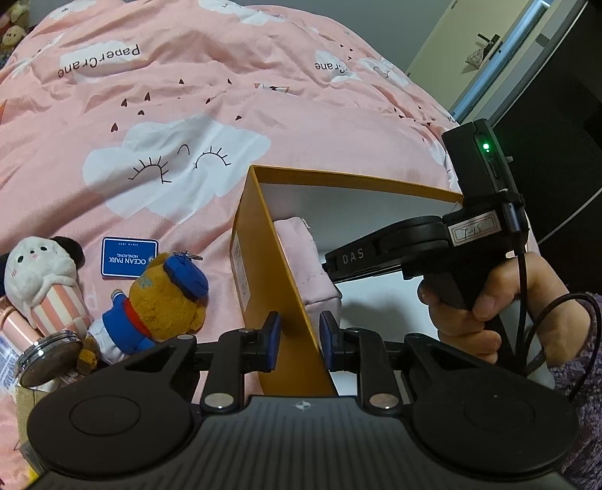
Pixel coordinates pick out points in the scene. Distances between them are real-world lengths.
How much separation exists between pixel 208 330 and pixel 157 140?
242 millimetres

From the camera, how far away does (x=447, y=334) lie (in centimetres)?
16.5

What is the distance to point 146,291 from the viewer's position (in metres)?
0.21

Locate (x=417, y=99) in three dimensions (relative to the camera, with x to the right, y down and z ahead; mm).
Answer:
(367, -487, 746)

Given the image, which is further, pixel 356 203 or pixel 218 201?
pixel 218 201

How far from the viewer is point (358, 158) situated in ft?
1.20

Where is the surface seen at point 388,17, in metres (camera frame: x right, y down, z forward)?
(0.680, -1.848, 1.560)

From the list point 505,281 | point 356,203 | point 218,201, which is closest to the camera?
point 505,281

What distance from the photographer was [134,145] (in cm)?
28.5

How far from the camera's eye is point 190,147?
13.37 inches

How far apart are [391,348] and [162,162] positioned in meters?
0.33

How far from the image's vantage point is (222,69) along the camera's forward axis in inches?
18.36

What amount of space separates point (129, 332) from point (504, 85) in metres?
2.31

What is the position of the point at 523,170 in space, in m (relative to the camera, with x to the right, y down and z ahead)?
(1.552, -0.574, 1.461)

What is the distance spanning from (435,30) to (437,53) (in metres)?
0.27

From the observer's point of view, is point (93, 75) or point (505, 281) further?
point (93, 75)

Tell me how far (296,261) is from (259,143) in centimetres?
22.3

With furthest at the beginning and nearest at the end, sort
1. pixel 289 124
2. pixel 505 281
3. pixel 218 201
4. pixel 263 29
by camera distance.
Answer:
1. pixel 263 29
2. pixel 289 124
3. pixel 218 201
4. pixel 505 281

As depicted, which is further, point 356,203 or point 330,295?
point 356,203

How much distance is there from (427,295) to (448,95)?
7.184 ft

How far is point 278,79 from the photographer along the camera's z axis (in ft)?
1.73

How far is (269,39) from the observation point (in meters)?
0.51

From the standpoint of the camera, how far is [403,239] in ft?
0.49
